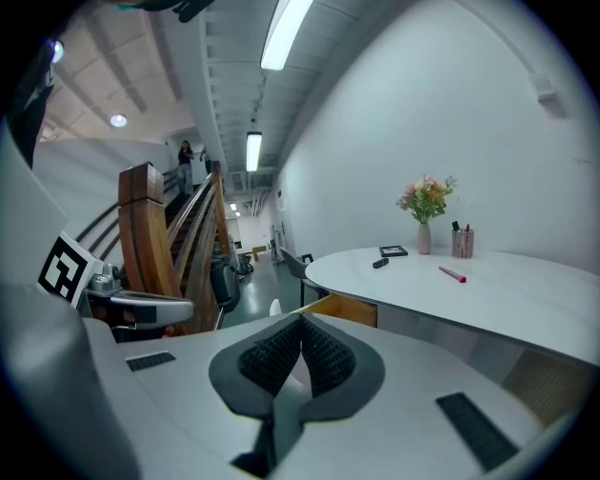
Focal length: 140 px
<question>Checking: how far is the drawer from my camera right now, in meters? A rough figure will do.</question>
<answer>0.6 m.</answer>
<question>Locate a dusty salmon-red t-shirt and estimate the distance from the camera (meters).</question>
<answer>There isn't a dusty salmon-red t-shirt in this view.</answer>
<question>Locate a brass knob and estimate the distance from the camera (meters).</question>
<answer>There isn't a brass knob in this view.</answer>
